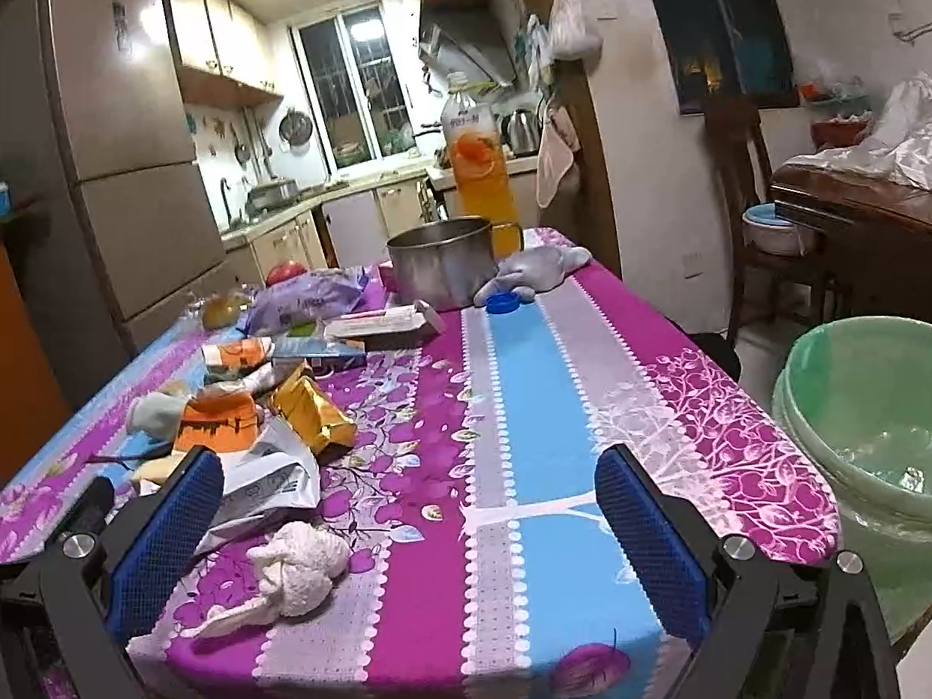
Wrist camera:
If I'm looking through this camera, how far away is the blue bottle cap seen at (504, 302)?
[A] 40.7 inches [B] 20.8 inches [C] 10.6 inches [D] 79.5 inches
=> [B]
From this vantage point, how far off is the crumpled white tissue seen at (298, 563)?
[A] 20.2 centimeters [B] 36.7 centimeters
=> [A]
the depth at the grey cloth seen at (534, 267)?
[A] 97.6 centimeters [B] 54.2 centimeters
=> [B]
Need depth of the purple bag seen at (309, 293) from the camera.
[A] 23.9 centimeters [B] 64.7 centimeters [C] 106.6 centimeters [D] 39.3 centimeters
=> [B]
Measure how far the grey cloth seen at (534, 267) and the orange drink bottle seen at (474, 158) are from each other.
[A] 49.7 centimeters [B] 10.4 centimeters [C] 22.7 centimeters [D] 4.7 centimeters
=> [C]
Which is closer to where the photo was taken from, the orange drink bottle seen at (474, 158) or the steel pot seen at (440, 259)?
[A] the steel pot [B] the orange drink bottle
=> [A]
